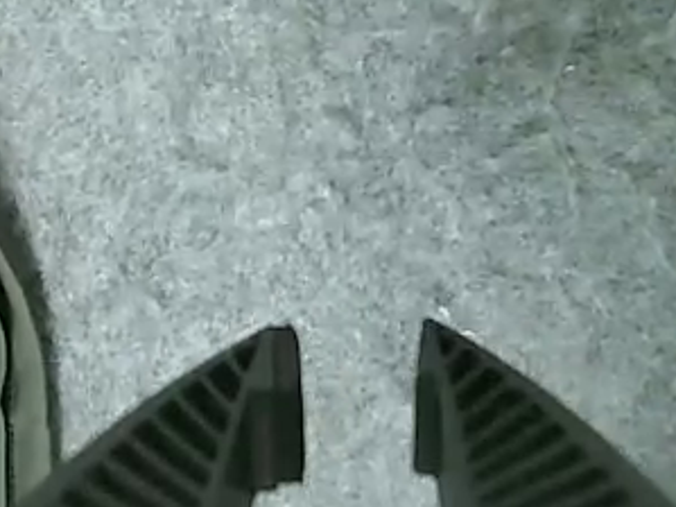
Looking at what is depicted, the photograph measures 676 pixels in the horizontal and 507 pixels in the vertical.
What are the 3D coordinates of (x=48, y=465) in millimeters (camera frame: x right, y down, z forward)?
(-72, 52, 259)

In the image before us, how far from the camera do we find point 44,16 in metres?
0.255

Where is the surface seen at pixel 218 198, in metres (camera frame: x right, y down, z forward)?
(-0.030, -0.014, 0.252)

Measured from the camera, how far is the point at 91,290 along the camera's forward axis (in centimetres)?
25.9

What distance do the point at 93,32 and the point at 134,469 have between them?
0.172 meters

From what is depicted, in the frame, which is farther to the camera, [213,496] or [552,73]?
[552,73]

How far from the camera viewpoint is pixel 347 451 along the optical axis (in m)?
0.252

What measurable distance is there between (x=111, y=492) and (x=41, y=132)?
0.174m

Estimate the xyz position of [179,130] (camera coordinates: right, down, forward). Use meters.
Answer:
(-0.039, -0.031, 0.252)

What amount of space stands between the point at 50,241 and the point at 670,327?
0.501 feet

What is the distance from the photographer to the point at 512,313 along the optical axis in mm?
243

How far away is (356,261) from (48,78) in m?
0.090

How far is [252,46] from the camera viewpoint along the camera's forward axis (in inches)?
9.72

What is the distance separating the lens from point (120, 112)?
254 millimetres

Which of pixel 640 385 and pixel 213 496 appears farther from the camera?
pixel 640 385

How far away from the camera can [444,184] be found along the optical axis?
242 millimetres

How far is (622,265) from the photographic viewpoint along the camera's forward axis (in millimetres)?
237

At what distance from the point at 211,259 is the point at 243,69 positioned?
0.047m

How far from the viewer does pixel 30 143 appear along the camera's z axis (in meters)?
0.259

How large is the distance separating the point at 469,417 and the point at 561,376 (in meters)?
0.135
